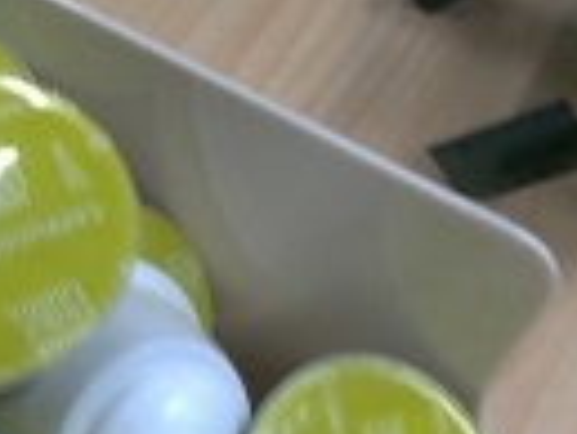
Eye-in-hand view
The photo places pixel (20, 355) at a depth of 12.1 cm.
Measured from the camera, the box wall near (364, 212) is 16.4 cm away.
The z-distance from the camera to pixel (422, 324) is 17.8 cm.
The 3D distance between pixel (185, 203) and pixel (203, 431) comes to 4.5 cm.
The camera is separated from pixel (333, 395) by 17.0 cm.
In the real scene, pixel (275, 69) and the box wall near (364, 212) are separated by 16.8 cm, point to point.
Pixel (422, 324) and pixel (333, 395) sit about 2.1 cm from each other.
